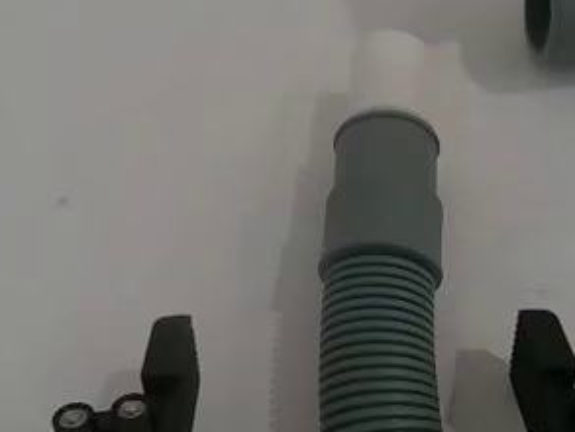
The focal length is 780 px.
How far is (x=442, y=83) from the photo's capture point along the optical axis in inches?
7.10

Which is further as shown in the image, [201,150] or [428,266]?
[201,150]

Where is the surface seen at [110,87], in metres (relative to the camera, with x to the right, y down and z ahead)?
(-0.039, -0.029, 0.176)

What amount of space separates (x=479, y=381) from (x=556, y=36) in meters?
0.082

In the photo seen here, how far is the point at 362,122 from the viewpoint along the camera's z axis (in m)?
0.149

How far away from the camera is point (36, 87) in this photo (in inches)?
6.91

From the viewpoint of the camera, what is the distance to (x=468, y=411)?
136 millimetres

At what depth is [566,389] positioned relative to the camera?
0.133 m

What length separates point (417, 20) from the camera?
19.2 cm

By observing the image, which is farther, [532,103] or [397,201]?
[532,103]

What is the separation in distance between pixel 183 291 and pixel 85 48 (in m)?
0.069

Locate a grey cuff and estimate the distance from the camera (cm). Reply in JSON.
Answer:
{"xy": [381, 199], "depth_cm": 13.6}

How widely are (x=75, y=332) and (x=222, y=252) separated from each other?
3.1cm

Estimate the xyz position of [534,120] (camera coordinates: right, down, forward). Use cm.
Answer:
(5.7, -2.2, 17.5)

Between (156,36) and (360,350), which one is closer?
(360,350)

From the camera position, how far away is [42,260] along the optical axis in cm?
15.1

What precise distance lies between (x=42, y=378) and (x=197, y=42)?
0.086 meters

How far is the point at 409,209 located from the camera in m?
0.138
